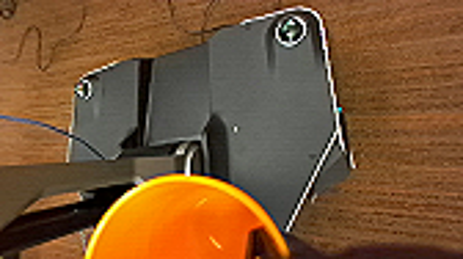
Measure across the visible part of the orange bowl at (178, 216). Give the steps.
Actual span ~ 8.5 cm
Edges: (103, 216), (268, 216)
Span in pixels = 268 - 103 = 165 px
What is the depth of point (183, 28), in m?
0.762
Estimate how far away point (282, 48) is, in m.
0.461
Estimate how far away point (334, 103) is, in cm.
41.1
